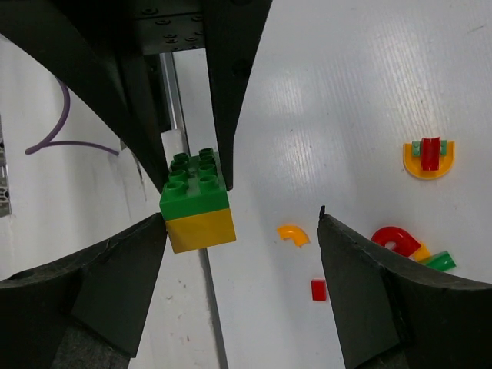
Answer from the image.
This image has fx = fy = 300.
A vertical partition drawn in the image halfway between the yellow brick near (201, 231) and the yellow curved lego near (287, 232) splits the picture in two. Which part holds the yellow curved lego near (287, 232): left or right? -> Right
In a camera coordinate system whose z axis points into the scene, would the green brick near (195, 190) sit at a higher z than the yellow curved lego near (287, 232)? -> No
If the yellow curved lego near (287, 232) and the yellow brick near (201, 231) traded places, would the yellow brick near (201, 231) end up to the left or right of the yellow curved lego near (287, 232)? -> Right
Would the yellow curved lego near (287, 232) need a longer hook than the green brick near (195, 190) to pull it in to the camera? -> Yes
